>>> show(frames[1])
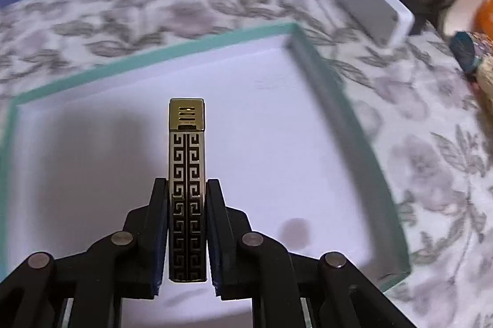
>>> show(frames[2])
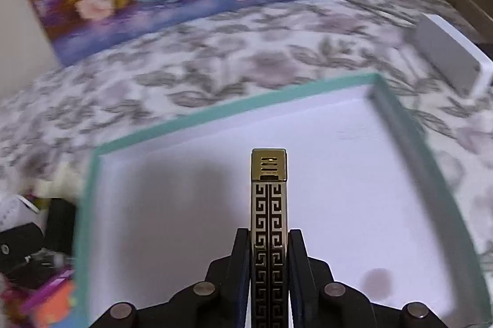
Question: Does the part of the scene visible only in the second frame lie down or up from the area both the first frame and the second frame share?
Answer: up

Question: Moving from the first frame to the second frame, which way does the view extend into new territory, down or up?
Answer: up

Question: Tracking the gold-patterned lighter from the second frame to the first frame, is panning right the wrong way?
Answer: yes

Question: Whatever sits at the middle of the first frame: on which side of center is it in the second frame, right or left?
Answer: right

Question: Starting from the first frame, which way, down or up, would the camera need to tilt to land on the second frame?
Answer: up

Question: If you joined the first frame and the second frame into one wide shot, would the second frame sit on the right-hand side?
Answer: no

